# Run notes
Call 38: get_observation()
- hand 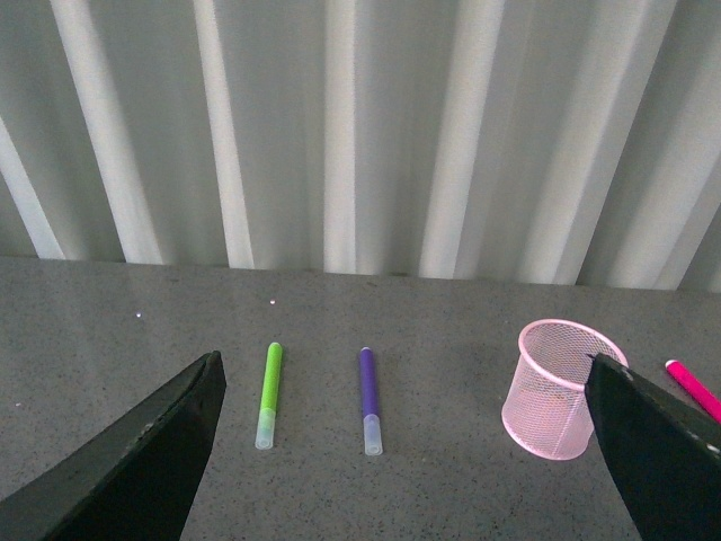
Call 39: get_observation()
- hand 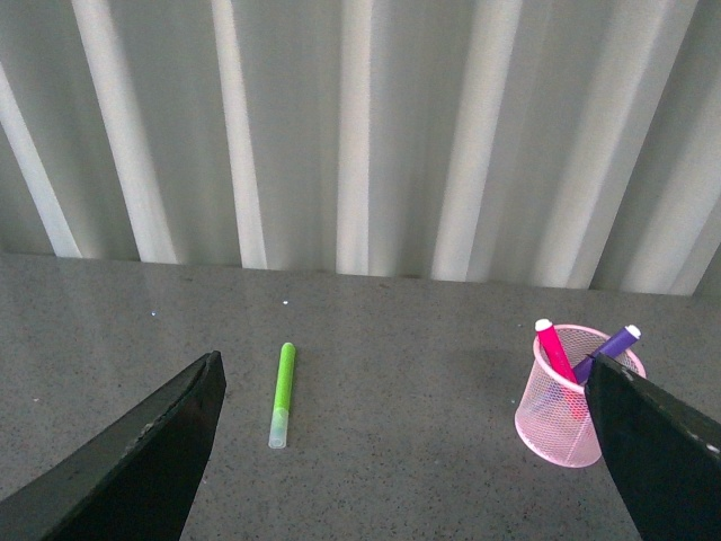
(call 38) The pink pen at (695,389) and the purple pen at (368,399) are 35.5 cm apart.
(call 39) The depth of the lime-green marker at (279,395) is 45.0 cm.
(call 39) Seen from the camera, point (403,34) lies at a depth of 51.0 cm.
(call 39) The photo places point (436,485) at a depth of 38.3 cm.
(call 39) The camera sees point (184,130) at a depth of 60.9 cm.
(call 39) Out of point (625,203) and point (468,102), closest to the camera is point (468,102).
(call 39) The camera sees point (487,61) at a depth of 51.1 cm.
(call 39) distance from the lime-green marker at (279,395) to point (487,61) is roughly 43.3 cm
